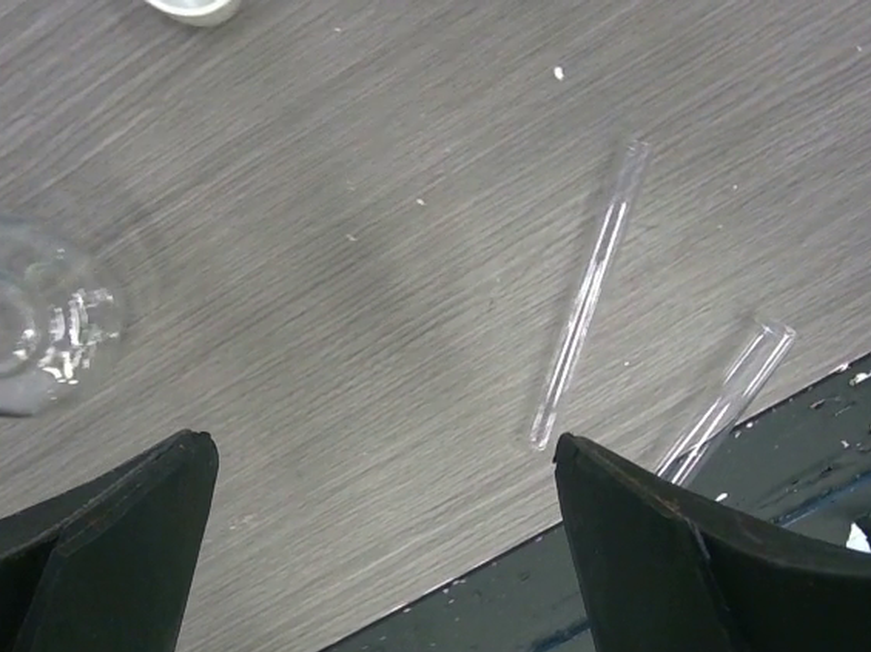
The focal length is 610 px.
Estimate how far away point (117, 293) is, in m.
0.267
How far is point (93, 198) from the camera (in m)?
0.261
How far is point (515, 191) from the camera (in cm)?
27.0
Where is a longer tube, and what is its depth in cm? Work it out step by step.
Pixel: (614, 224)
Edge pixels: (536, 448), (641, 142)
Size in pixels = √((641 − 536)² + (448 − 142)²) = 324 px
Real size ≈ 14.9 cm
Distance = focal length × real size ÷ size in pixels = 610 × 14.9 ÷ 324 = 28.1 cm
